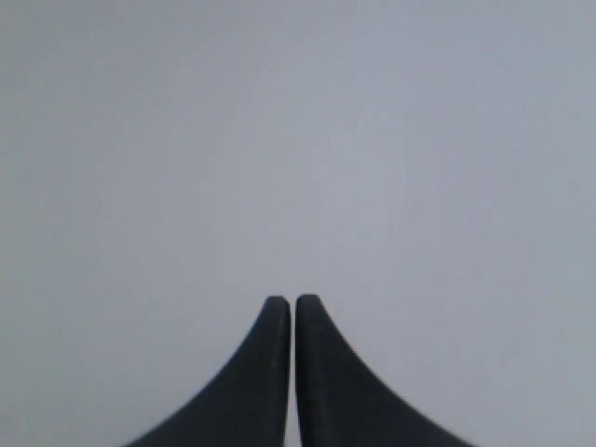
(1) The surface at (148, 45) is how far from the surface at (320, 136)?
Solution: Just about 19.4 cm.
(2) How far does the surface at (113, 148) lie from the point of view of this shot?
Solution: Close to 45.2 cm.
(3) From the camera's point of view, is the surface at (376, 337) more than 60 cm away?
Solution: no
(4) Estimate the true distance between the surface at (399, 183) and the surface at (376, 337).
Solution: About 15.5 cm.
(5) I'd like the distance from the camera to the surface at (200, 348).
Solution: That's 44.3 cm.
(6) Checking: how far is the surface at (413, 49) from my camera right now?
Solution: The depth is 47.8 cm.
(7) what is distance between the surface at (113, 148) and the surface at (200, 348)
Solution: I'd say 21.3 cm.
